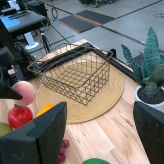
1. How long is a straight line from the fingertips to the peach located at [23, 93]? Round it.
around 0.39 m
